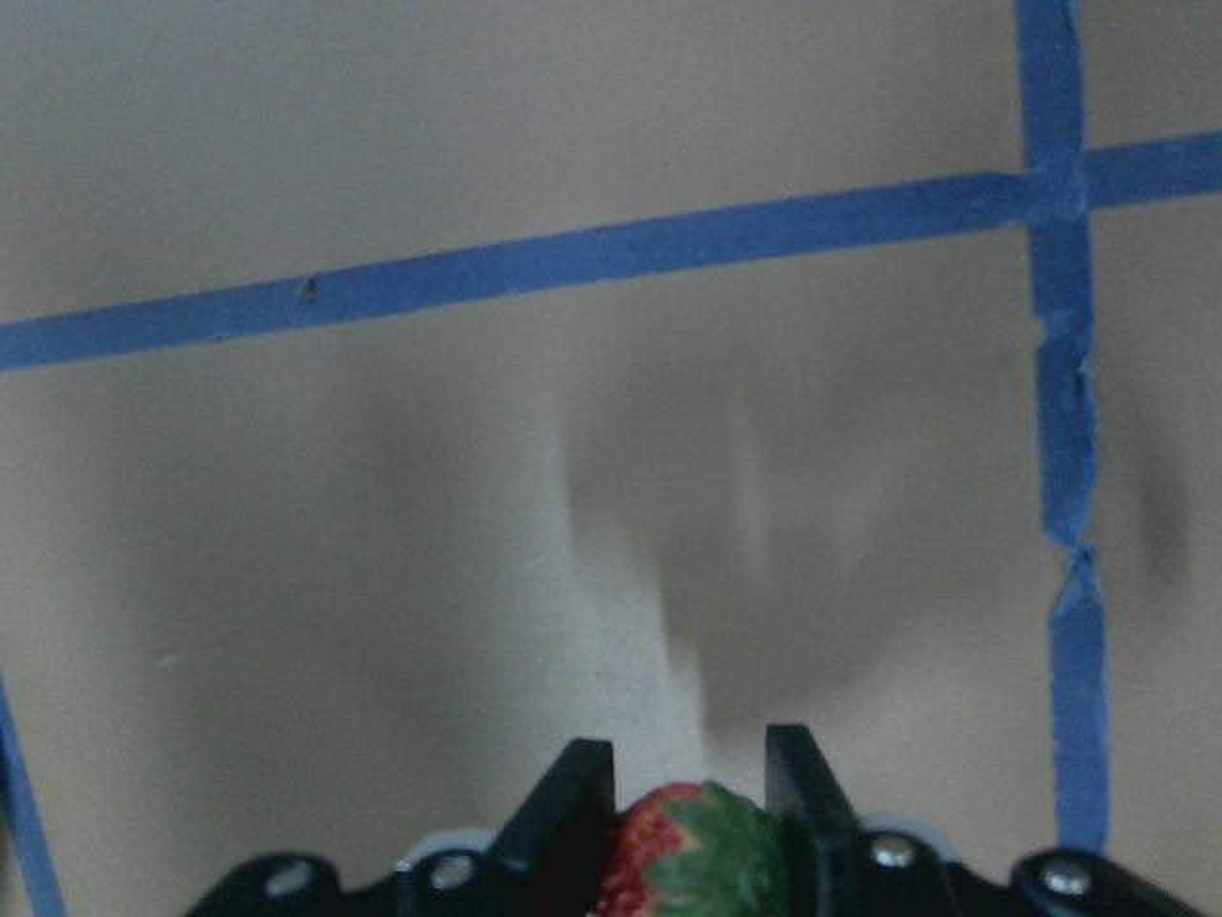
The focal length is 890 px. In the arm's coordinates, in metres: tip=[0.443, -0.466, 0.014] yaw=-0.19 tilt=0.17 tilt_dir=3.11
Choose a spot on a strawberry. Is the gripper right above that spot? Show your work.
Strawberry: at (690, 854)
Going straight down, the gripper lands at: (680, 781)
Offset right in the image ≈ 0.005 m
Offset up in the image ≈ 0.007 m, after correcting for the viewing angle (in raw pixels, the point is below the landing spot)
Image right, in the arm's axes = (cos(yaw), sin(yaw)) = (cos(-0.19), sin(-0.19)) = (0.982, -0.189)
Image up, in the arm's axes = (-sin(yaw), cos(yaw)) = (0.189, 0.982)
Move = offset right × image right + offset up × image up = 0.005 × (0.982, -0.189) + 0.007 × (0.189, 0.982) = (0.006, 0.006) m
Goal = tip + move = (0.443, -0.466) + (0.006, 0.006) = (0.449, -0.460) m
Length of the move = √(0.006² + 0.006²) = 0.008 m
Lined up (within 0.02 m)? 0.008 < 0.02, so yes
